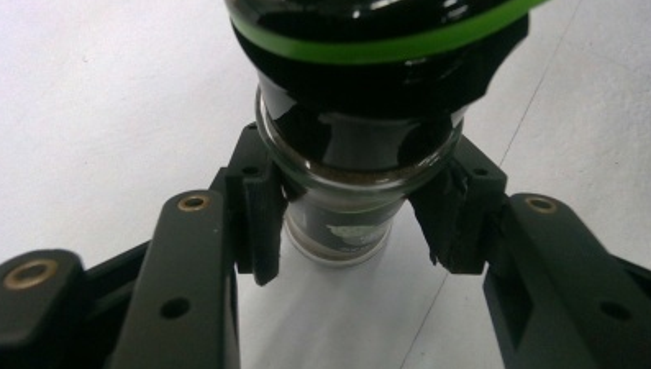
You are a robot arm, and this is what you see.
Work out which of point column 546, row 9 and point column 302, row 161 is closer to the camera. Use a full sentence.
Looking at point column 546, row 9 and point column 302, row 161, what sits nearer the lens is point column 302, row 161.

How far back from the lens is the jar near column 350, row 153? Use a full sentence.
From the viewpoint of this photo, the jar near column 350, row 153 is 52 mm away.

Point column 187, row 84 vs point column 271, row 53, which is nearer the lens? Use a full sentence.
Between point column 187, row 84 and point column 271, row 53, the one closer to the camera is point column 271, row 53.

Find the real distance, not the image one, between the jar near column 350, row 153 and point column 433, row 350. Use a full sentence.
The estimated distance from point column 433, row 350 to the jar near column 350, row 153 is 103 mm.

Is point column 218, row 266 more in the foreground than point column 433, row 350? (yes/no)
Yes.

